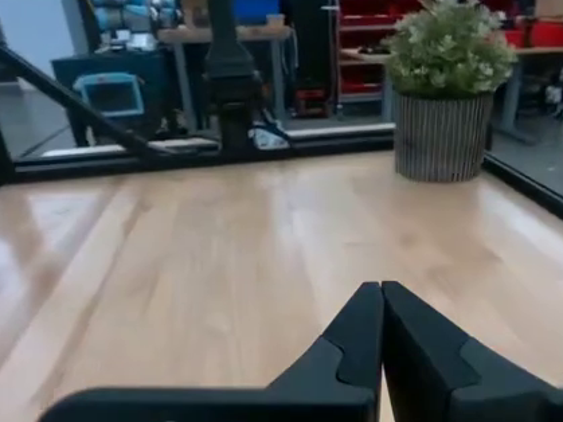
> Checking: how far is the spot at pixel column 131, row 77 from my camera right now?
Approximately 262.8 cm.
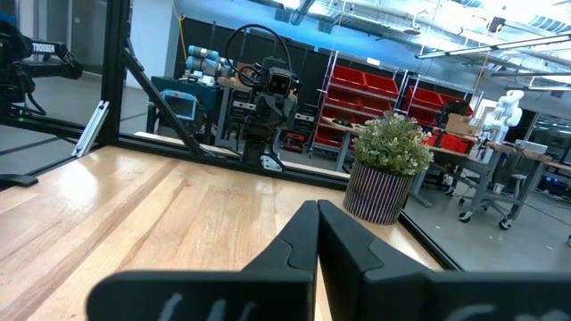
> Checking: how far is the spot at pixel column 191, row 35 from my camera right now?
Approximately 445.6 cm.
